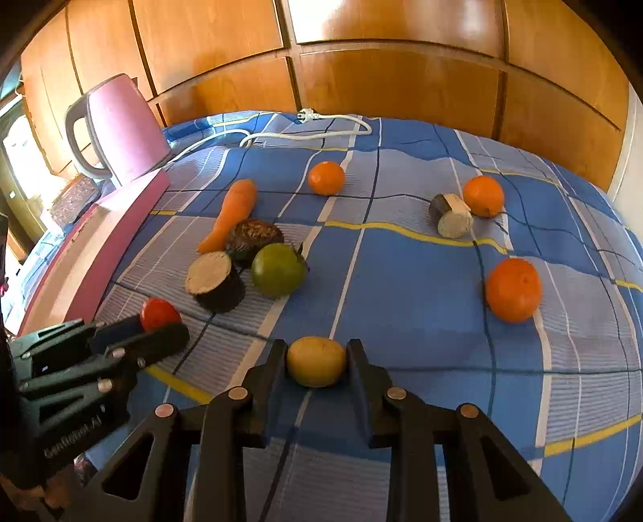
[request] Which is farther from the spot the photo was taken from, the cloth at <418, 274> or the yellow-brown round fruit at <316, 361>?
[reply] the cloth
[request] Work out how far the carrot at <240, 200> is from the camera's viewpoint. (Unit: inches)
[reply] around 8 inches
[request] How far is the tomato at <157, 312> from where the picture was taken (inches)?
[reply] around 5 inches
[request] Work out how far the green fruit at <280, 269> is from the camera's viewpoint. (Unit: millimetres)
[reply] around 141 millimetres
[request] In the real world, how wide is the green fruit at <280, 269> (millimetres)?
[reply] around 32 millimetres
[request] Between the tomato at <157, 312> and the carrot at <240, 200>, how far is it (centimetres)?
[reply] around 12 centimetres
